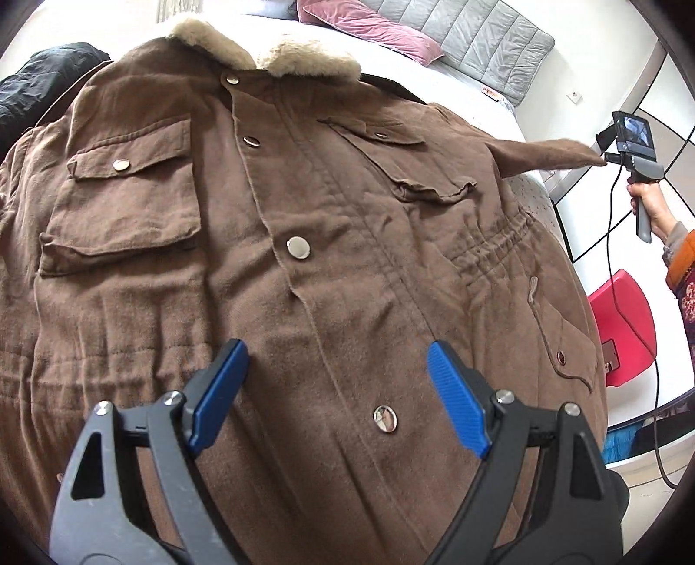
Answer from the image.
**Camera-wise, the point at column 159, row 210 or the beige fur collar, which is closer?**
The point at column 159, row 210.

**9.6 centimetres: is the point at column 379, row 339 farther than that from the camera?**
Yes.

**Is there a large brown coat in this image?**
Yes.

